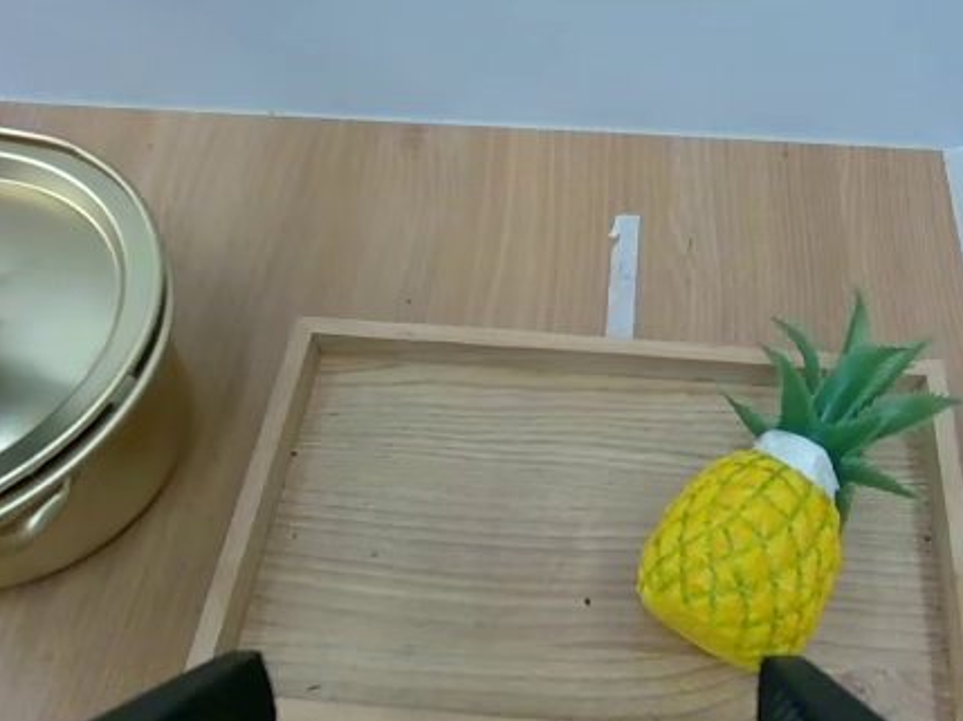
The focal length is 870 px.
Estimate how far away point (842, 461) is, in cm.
28.8
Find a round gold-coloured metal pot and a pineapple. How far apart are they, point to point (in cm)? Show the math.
Round gold-coloured metal pot: at (37, 391), depth ≈ 27.5 cm
Pineapple: at (739, 562), depth ≈ 25.6 cm
Difference across the image ≈ 22.7 cm
Depth difference = 27.5 - 25.6 = 1.9 cm
Distance = sqrt(difference across the image^2 + depth difference^2) = sqrt(22.7^2 + 1.9^2) = 22.8 cm
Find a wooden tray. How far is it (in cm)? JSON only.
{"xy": [456, 495], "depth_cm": 32.9}
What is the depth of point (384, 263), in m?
0.398
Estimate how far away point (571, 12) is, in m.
0.389
